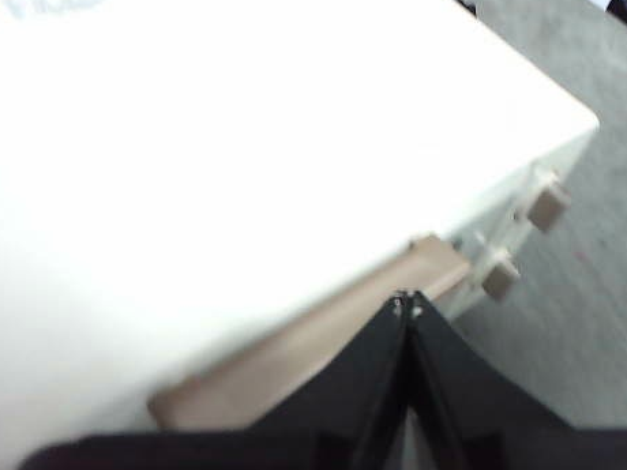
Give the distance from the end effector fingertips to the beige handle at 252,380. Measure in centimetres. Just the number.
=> 10.6
